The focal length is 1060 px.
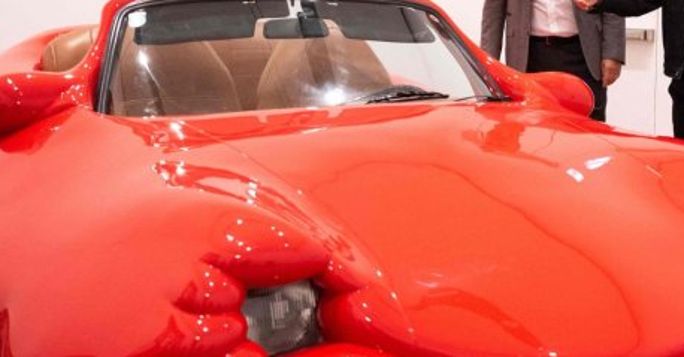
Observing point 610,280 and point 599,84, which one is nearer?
point 610,280

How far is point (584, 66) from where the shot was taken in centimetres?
471

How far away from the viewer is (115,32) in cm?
264

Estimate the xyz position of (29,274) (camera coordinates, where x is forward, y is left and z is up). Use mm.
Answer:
(1713, 501, -154)

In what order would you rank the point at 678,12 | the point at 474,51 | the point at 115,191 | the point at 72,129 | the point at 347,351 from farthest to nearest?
the point at 678,12, the point at 474,51, the point at 72,129, the point at 115,191, the point at 347,351

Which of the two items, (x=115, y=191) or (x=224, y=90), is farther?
(x=224, y=90)

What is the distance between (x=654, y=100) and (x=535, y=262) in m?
4.85

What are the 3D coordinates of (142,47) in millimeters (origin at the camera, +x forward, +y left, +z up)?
(2644, 491, 323)

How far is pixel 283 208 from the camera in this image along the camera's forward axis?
1747 mm

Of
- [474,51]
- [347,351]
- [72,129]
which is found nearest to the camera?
[347,351]

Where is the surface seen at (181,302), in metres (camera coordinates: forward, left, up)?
(1.49, 0.23, -0.17)

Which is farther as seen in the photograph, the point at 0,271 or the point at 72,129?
the point at 72,129

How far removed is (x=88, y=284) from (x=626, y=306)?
32.9 inches

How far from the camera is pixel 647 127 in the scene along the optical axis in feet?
20.9

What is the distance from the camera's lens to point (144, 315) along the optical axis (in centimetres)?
149

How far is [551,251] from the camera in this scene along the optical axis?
1763 mm

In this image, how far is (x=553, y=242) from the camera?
179cm

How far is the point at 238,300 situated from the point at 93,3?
547cm

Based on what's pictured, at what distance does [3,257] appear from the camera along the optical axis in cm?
181

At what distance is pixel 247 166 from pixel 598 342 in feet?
2.37

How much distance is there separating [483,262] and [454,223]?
0.12 m

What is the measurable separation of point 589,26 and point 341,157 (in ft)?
9.38

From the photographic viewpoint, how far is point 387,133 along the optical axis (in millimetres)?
2211
